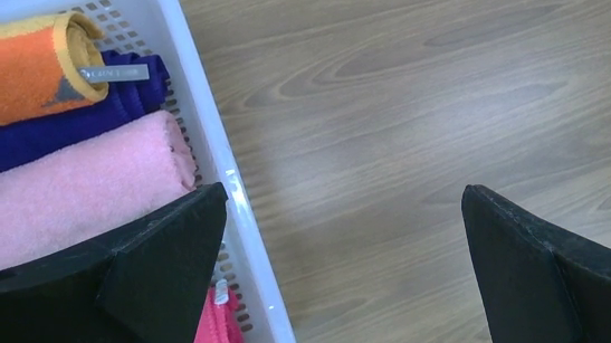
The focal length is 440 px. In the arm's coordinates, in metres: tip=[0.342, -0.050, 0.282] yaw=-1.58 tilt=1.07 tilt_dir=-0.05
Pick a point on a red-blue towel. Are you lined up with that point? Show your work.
Red-blue towel: pixel (28, 141)
Where the gripper would land, going straight down: (338, 212)
Offset right in the image ~ -0.237 m
Offset up in the image ~ 0.054 m
Image right, in the arm's axes = (cos(yaw), sin(yaw)) = (cos(-1.58), sin(-1.58)) = (-0.009, -1.000)
Image up, in the arm's axes = (-sin(yaw), cos(yaw)) = (1.000, -0.009)
Move = offset right * image right + offset up * image up = -0.237 * (-0.009, -1.000) + 0.054 * (1.000, -0.009) = (0.056, 0.237) m
New position = tip + move = (0.342, -0.050) + (0.056, 0.237) = (0.398, 0.187) m
Length of the move = sqrt(0.056**2 + 0.237**2) = 0.244 m
Lined up (within 0.02 m)? 0.244 >= 0.02, so no
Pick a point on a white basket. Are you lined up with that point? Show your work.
White basket: pixel (135, 7)
Where the gripper would land, going straight down: (338, 212)
Offset right in the image ~ -0.158 m
Offset up in the image ~ 0.158 m
Image right, in the arm's axes = (cos(yaw), sin(yaw)) = (cos(-1.58), sin(-1.58)) = (-0.009, -1.000)
Image up, in the arm's axes = (-sin(yaw), cos(yaw)) = (1.000, -0.009)
Move = offset right * image right + offset up * image up = -0.158 * (-0.009, -1.000) + 0.158 * (1.000, -0.009) = (0.159, 0.157) m
New position = tip + move = (0.342, -0.050) + (0.159, 0.157) = (0.501, 0.107) m
Length of the move = sqrt(0.159**2 + 0.157**2) = 0.223 m
Lined up (within 0.02 m)? 0.223 >= 0.02, so no
